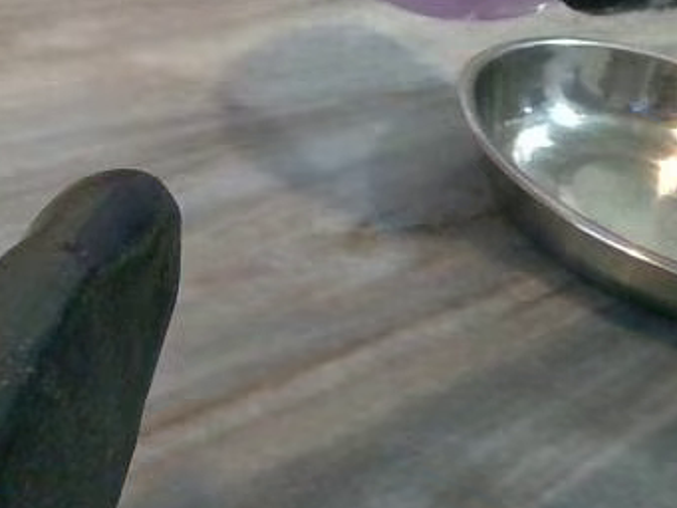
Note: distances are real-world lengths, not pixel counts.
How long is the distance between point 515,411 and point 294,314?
0.060 meters

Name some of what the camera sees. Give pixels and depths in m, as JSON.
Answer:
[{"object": "steel plate", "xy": [676, 167], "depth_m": 0.295}]

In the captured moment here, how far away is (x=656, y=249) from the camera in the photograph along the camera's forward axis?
0.259 meters

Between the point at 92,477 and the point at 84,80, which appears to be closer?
the point at 92,477

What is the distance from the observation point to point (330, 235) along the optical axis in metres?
0.237

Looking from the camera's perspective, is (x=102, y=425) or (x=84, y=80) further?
(x=84, y=80)

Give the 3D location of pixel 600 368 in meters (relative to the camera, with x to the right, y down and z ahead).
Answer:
(0.071, 0.031, 0.215)

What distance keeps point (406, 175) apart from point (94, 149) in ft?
0.328

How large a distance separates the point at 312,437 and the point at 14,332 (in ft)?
0.404

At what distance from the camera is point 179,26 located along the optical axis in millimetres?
328

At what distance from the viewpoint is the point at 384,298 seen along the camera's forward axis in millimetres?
221

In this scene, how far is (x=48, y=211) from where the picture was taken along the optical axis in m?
0.085

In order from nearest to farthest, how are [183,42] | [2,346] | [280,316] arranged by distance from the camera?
1. [2,346]
2. [280,316]
3. [183,42]

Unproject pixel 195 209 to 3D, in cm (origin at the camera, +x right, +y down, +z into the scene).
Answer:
(-4.1, -1.3, 23.6)

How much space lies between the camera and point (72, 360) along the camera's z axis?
6.9 cm

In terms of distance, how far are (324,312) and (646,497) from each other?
89mm

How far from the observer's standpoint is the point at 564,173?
273 mm

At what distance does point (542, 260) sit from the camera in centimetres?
24.4
